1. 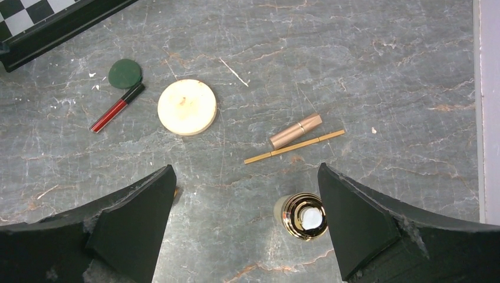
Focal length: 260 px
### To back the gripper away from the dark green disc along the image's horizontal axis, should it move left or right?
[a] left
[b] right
b

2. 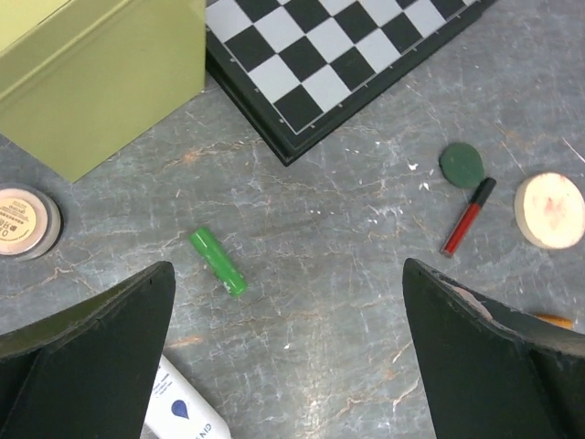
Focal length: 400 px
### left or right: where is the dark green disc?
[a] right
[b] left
a

